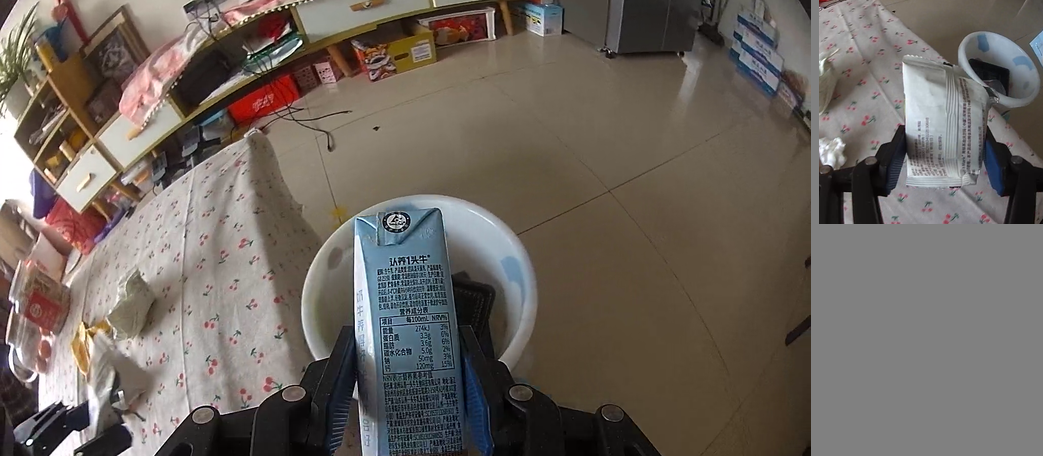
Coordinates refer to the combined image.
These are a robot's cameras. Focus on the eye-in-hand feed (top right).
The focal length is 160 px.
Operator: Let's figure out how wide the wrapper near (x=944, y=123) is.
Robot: Around 0.052 m
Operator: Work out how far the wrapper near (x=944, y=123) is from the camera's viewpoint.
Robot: Around 0.096 m
